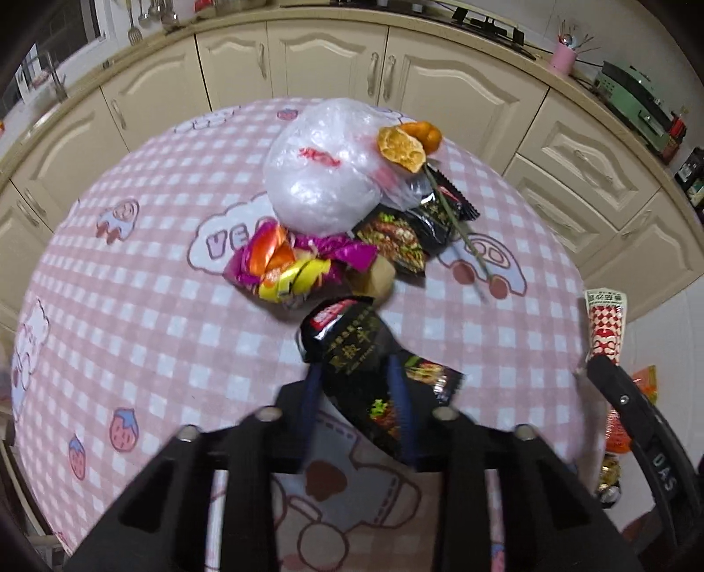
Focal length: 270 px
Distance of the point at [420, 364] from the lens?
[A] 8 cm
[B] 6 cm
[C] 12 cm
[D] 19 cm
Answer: [C]
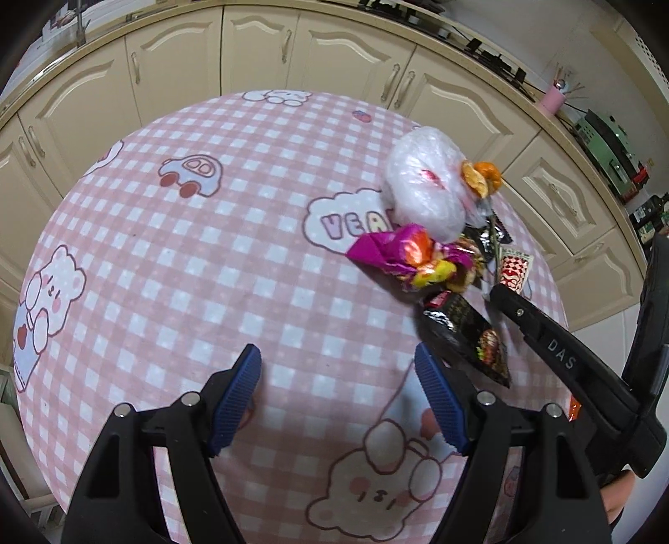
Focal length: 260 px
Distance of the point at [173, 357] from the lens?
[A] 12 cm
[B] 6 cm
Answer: [A]
